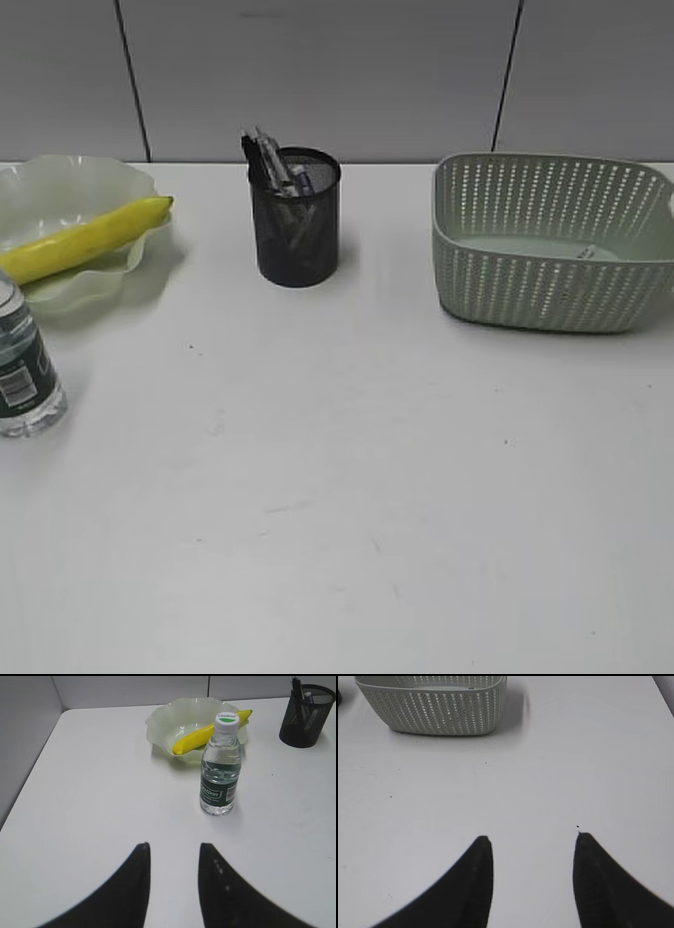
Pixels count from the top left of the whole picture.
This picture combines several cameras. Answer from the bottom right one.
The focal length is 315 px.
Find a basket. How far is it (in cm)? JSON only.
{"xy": [437, 692], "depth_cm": 40.9}
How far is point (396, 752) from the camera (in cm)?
46.4
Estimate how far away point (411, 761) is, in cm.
45.3
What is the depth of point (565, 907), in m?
0.329
